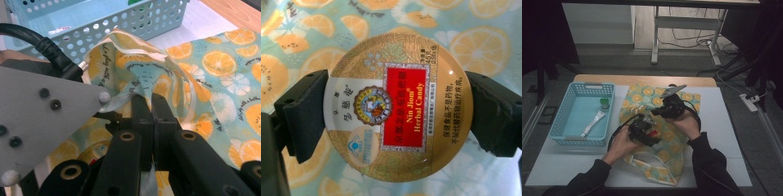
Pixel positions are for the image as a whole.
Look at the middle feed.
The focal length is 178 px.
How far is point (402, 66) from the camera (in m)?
0.07
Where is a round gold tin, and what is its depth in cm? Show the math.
Position in the image: (397, 106)
Opposite edges: (324, 107), (472, 107)
Apparent span = 472 - 324 = 148 px
Real span ~ 6.2 cm
Distance from the camera = focal length * real span / apparent span = 178 * 6.2 / 148 = 7.5 cm
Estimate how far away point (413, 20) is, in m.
0.17
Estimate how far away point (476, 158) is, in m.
0.13
